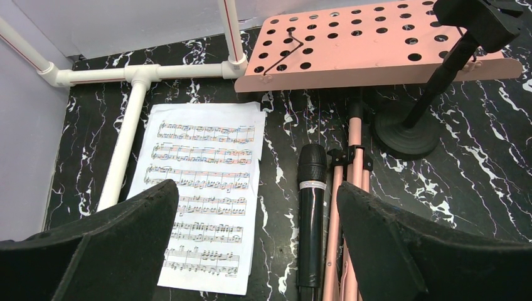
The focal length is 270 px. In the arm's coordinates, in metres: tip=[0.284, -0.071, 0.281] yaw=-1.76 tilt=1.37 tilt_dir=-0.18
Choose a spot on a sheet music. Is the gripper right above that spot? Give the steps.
Sheet music: at (202, 144)
Where the gripper would land: (269, 254)
Offset right in the image: about -0.113 m
Offset up in the image: about 0.182 m
Image right, in the arm's axes = (cos(yaw), sin(yaw)) = (cos(-1.76), sin(-1.76)) = (-0.188, -0.982)
Image up, in the arm's axes = (-sin(yaw), cos(yaw)) = (0.982, -0.188)
Move = offset right * image right + offset up * image up = -0.113 * (-0.188, -0.982) + 0.182 * (0.982, -0.188) = (0.200, 0.077) m
Target = tip + move = (0.284, -0.071) + (0.200, 0.077) = (0.484, 0.006) m
Distance to move = sqrt(0.200^2 + 0.077^2) = 0.214 m
Lined up (within 0.02 m)? 0.214 >= 0.02, so no
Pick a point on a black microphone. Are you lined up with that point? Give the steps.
Black microphone: at (313, 157)
Where the gripper would land: (269, 254)
Offset right in the image: about 0.069 m
Offset up in the image: about 0.131 m
Image right, in the arm's axes = (cos(yaw), sin(yaw)) = (cos(-1.76), sin(-1.76)) = (-0.188, -0.982)
Image up, in the arm's axes = (-sin(yaw), cos(yaw)) = (0.982, -0.188)
Move = offset right * image right + offset up * image up = 0.069 * (-0.188, -0.982) + 0.131 * (0.982, -0.188) = (0.116, -0.092) m
Target = tip + move = (0.284, -0.071) + (0.116, -0.092) = (0.400, -0.163) m
Distance to move = sqrt(0.116^2 + (-0.092)^2) = 0.148 m
Lined up (within 0.02 m)? 0.148 >= 0.02, so no
